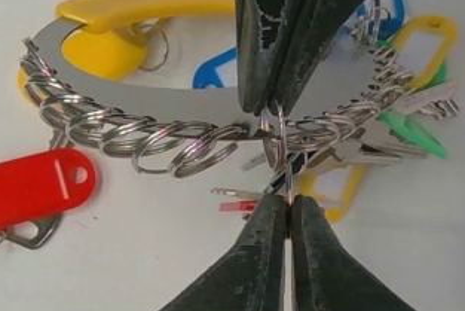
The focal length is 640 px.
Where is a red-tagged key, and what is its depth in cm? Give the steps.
Pixel: (15, 191)
Endpoints: (15, 160), (31, 220)
Span in pixels = √((31 − 15)² + (220 − 160)²) = 62 px
Actual span ≈ 2.2 cm
Depth = focal length × actual span ÷ span in pixels = 640 × 2.2 ÷ 62 = 22.7 cm
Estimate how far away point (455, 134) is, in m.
0.281
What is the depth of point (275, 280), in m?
0.100
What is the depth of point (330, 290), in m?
0.092
